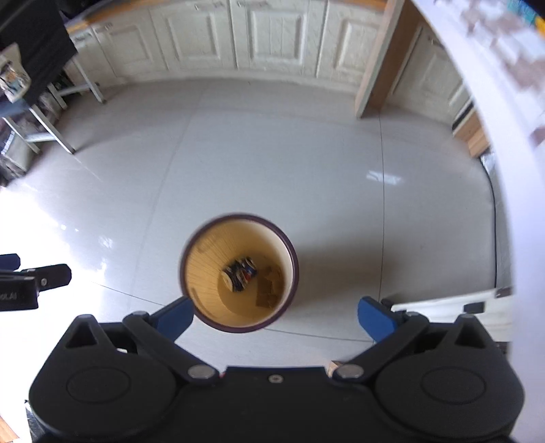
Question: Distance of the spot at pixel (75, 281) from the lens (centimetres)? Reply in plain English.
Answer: In camera coordinates, the spot at pixel (75, 281) has a depth of 71.7 centimetres.

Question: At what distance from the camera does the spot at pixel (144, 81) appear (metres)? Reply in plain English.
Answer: The camera sees the spot at pixel (144, 81) at a depth of 1.006 metres.

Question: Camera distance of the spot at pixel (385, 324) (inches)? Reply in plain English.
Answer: The distance between the lens and the spot at pixel (385, 324) is 3.9 inches.

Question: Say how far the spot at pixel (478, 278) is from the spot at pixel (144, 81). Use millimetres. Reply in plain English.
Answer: Between the spot at pixel (478, 278) and the spot at pixel (144, 81), the distance is 1772 millimetres.

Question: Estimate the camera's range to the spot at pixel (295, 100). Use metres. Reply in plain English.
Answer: The camera sees the spot at pixel (295, 100) at a depth of 0.953 metres.

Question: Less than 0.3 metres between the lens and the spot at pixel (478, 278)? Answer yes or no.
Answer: No.

